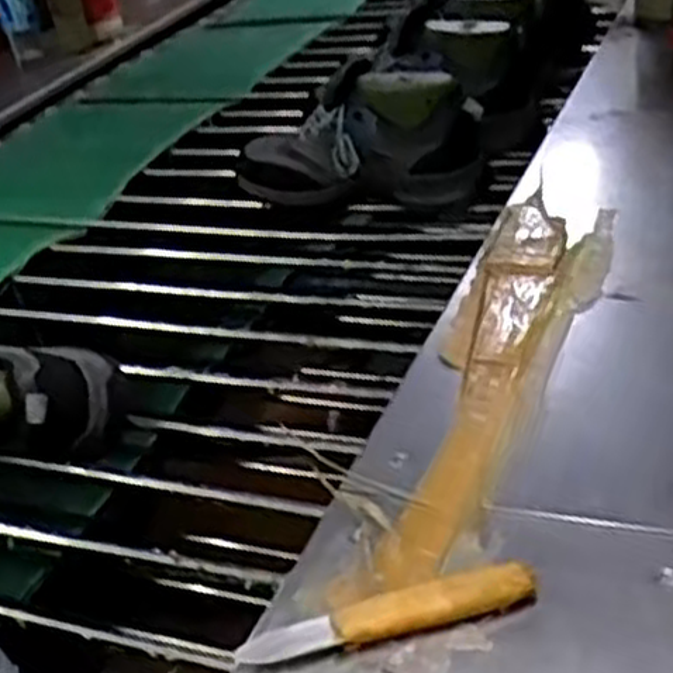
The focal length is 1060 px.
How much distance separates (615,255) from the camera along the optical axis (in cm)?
90.4

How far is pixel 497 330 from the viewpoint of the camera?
80.5 cm

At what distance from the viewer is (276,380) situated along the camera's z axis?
2.852 ft

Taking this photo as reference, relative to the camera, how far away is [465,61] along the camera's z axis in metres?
1.174

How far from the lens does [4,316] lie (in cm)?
105.4

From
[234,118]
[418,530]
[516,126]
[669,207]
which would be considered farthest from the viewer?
[234,118]

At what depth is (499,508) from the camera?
644mm

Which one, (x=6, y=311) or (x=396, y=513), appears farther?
(x=6, y=311)

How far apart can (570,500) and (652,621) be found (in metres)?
0.101

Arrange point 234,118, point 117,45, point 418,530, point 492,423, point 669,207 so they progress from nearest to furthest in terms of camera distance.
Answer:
1. point 418,530
2. point 492,423
3. point 669,207
4. point 234,118
5. point 117,45

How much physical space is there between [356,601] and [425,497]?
9.0cm

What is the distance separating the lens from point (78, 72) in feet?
5.892

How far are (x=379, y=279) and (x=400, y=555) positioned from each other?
0.430 metres

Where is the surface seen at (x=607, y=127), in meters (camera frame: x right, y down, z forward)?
(0.287, -0.221, 1.134)

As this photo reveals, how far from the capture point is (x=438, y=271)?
97.1cm

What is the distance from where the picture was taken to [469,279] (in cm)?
89.9

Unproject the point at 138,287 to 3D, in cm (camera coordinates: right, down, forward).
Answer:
(-20.2, -5.0, 107.9)

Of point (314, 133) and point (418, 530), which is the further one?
point (314, 133)

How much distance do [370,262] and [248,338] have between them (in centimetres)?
15.6

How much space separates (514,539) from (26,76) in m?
1.484

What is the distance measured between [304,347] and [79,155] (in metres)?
0.701

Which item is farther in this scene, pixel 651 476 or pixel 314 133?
pixel 314 133

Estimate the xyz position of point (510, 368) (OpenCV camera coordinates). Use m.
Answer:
(0.126, 0.023, 0.771)
